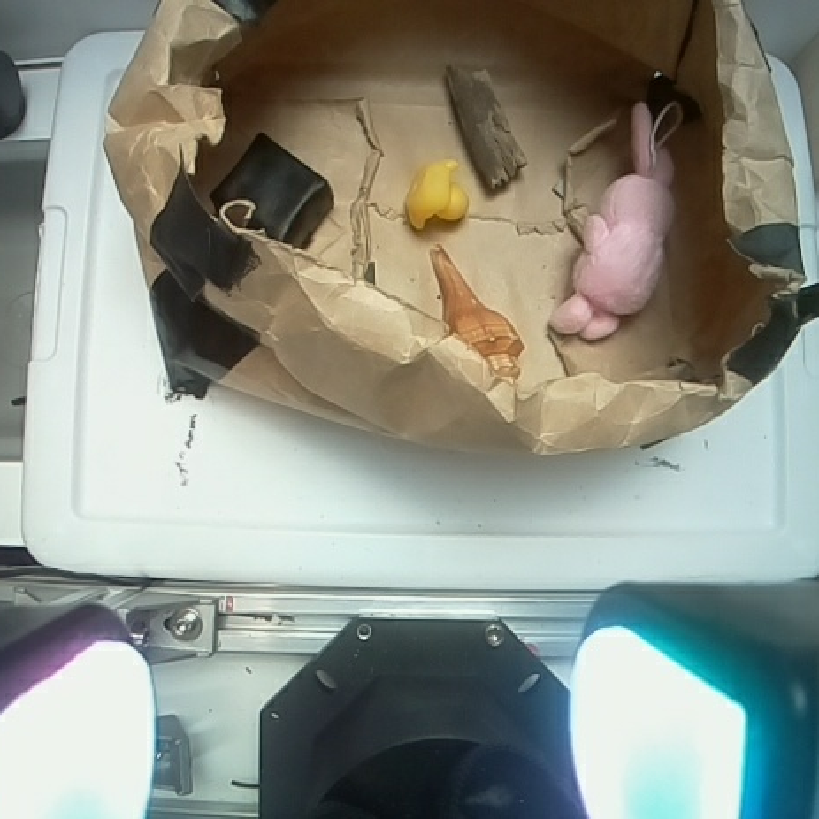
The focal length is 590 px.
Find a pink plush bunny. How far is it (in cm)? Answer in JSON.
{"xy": [616, 248], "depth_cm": 25.8}
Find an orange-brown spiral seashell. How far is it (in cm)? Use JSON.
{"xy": [480, 321], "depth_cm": 27.5}
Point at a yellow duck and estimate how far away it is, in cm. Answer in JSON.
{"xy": [436, 195], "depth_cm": 28.1}
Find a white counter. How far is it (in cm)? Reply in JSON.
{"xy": [427, 512], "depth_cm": 28.6}
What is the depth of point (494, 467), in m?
0.287
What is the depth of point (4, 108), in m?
0.307
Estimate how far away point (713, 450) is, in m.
0.288
